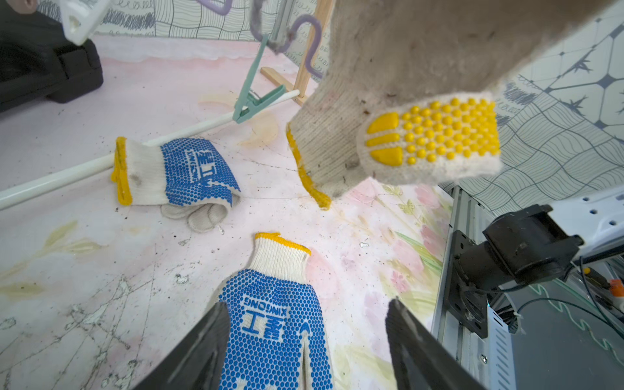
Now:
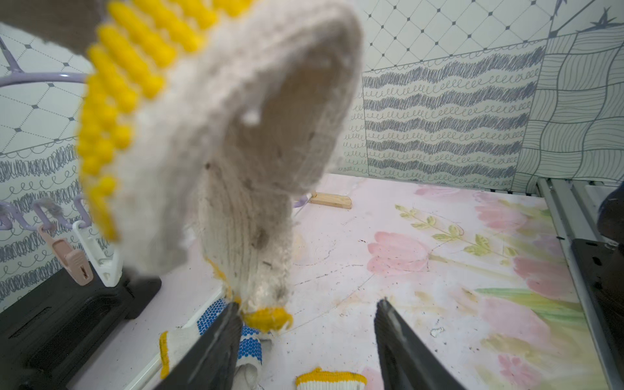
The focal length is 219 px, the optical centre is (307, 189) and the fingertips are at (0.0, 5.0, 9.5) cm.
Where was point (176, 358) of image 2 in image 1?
[136, 169]
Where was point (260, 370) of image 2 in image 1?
[227, 215]
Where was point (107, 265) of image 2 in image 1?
[80, 9]
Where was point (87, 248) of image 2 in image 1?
out of view
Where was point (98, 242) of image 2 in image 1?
out of view
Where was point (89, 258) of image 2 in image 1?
out of view
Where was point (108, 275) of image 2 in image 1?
[75, 24]
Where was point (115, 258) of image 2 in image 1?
[98, 7]
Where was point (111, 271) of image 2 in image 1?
[85, 22]
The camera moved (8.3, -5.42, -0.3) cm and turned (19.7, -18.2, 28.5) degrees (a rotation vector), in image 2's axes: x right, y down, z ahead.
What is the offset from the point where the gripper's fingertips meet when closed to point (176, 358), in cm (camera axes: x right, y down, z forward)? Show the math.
Match in image 1: (136, 169)
Lens distortion: small
With the camera's turn undone = (136, 169) rotated by (-19.7, 18.2, -28.5) degrees = (245, 302)
Disparity in x = 245 − 176 = 69 px
Pixels from centre = 245 − 307 = -62 px
Depth = (focal length × move right − pixels from centre × move ahead) ÷ disparity = (219 × 8.3 − (-62) × (-0.3)) ÷ 69 = (1817.7 − 18.6) ÷ 69 = 1799.1 ÷ 69 = 26.1 cm
Right of the camera ≈ -15.7 cm
Down from the camera ≈ 18.9 cm
From the fingertips = (right, down, depth) − fingertips = (-15.7, 18.9, 26.1) − (0.0, 5.0, 9.5) = (-15.7, 13.9, 16.6) cm
If I closed now, would that point be between the fingertips? no
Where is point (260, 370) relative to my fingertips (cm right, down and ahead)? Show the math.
Match in image 1: (227, 215)
Lens distortion: small
With the camera's turn undone = (227, 215) rotated by (-19.7, 18.2, -28.5) degrees = (335, 314)
Disparity in x = 335 − 260 = 75 px
Pixels from centre = 335 − 307 = 28 px
Depth = (focal length × move right − pixels from centre × move ahead) ÷ disparity = (219 × 8.3 − 28 × (-0.3)) ÷ 75 = (1817.7 − (-8.4)) ÷ 75 = 1826.1 ÷ 75 = 24.3 cm
Right of the camera ≈ -5.3 cm
Down from the camera ≈ 18.8 cm
From the fingertips = (right, down, depth) − fingertips = (-5.3, 18.8, 24.3) − (0.0, 5.0, 9.5) = (-5.3, 13.8, 14.8) cm
If I closed now, would that point be between the fingertips? no
